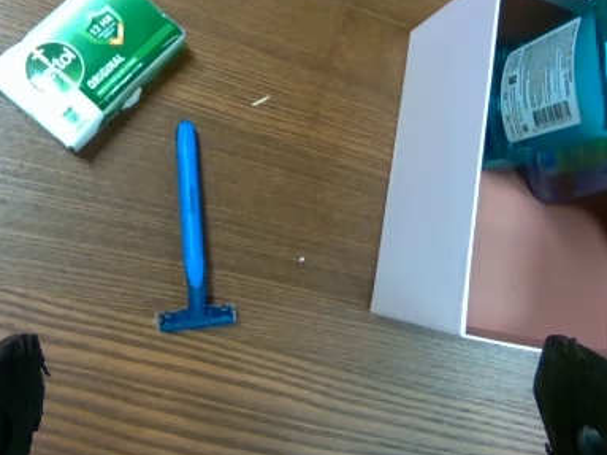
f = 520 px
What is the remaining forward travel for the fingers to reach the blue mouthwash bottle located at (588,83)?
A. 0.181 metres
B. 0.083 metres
A
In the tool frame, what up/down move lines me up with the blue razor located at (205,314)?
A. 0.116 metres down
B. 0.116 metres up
A
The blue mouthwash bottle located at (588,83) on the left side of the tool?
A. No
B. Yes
A
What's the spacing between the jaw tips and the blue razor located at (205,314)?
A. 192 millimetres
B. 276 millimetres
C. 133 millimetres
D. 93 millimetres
A
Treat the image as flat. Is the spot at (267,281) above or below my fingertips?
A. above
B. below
A
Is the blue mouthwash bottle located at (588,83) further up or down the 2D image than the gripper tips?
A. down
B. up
B
